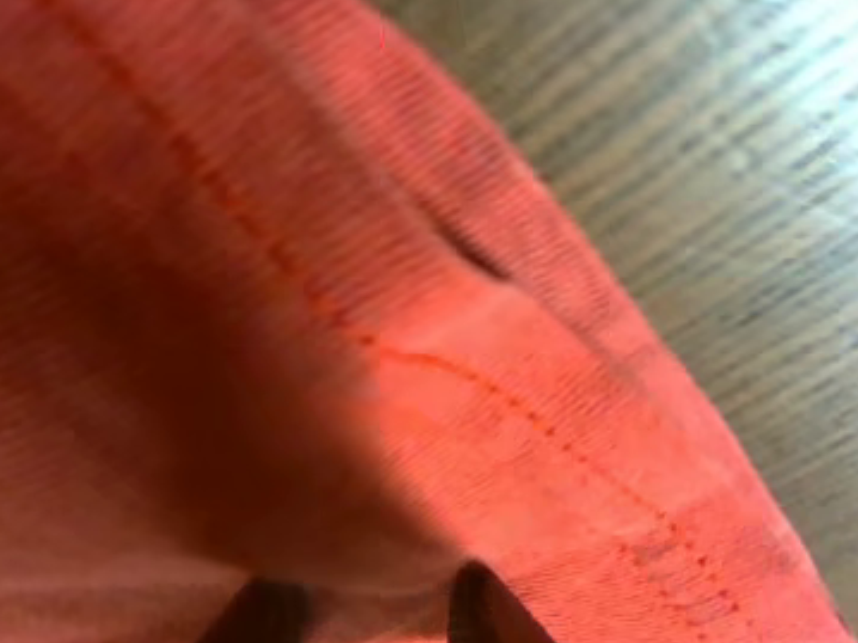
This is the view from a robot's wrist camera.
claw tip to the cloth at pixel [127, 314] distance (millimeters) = 50
